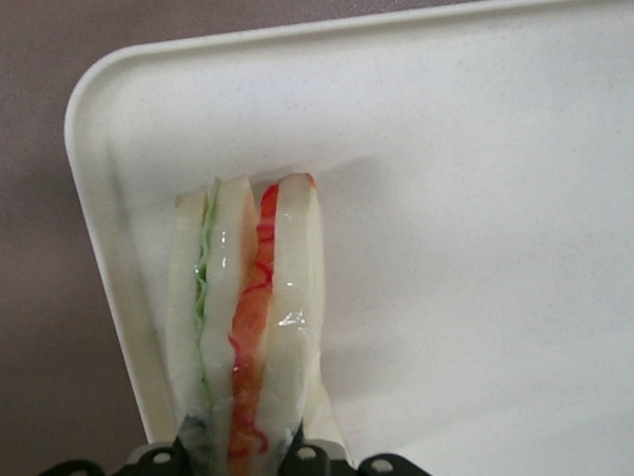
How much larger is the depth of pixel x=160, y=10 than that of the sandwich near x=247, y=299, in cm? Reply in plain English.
It's 2.9 cm deeper.
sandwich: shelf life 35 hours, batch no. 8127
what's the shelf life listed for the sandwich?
35 hours
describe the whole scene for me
An off-white tray with rounded corners and a raised rim lies on a brownish surface. A wrapped sandwich with green and red-orange fillings between white layers is in the left part of the tray, right by the black gripper parts at the bottom edge. The rest of the visible tray is empty.
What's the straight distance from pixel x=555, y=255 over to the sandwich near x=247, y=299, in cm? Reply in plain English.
Best guess: 13.5 cm.
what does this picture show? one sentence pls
A sandwich in clear plastic wrap sits on an off-white tray, with black gripper parts at the bottom edge.
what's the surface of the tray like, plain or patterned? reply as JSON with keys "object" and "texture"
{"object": "tray", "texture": "mostly plain with fine faint speckles"}
